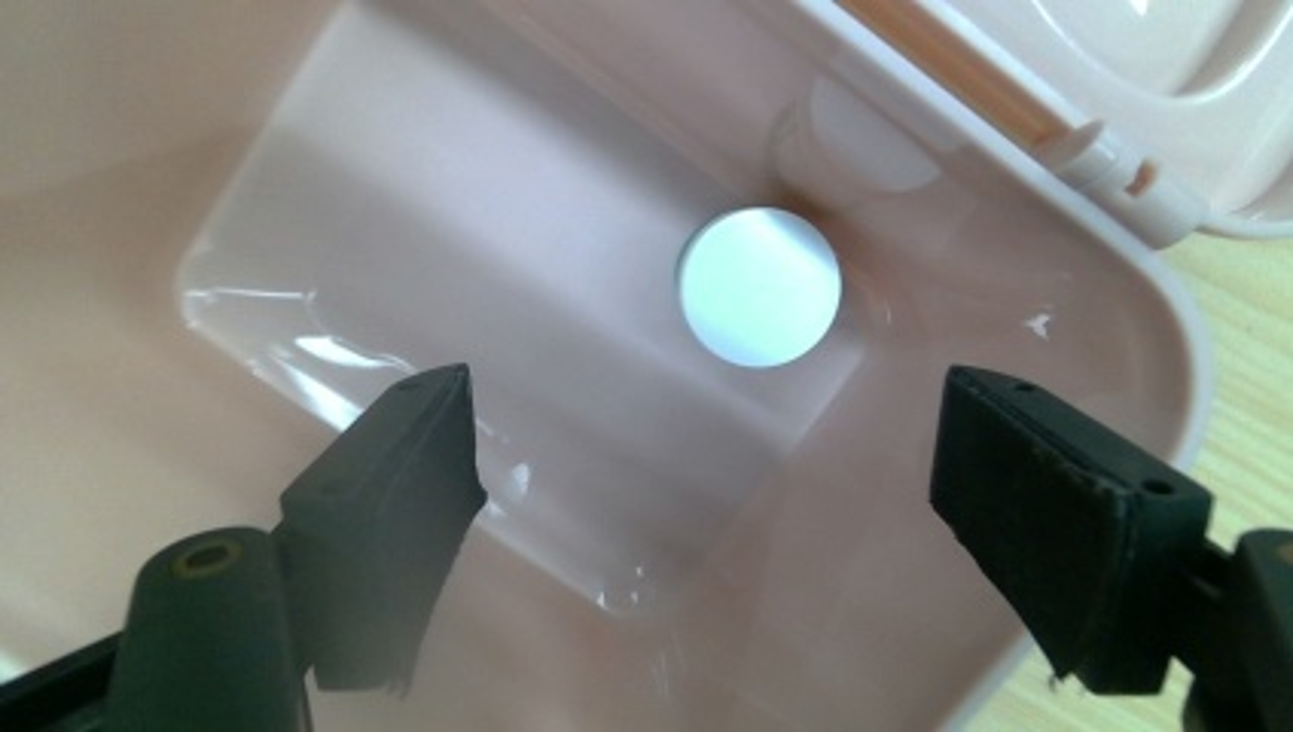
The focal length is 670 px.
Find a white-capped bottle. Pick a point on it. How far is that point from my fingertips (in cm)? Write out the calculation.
Where the fingertips would meet: at (697, 404), depth ≈ 11.2 cm
White-capped bottle: at (757, 285), depth ≈ 16.5 cm
Ahead = object depth - fingertip depth = 16.5 - 11.2 = 5.3 cm
Right of the fingertips ≈ 1.9 cm
Down from the fingertips ≈ -2.6 cm
Straight-line distance = √(ahead² + right² + down²) = √(5.3² + 1.9² + (-2.6)²) = 6.2 cm
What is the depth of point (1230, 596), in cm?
6.1
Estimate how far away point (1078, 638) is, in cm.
7.1
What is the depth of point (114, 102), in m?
0.17
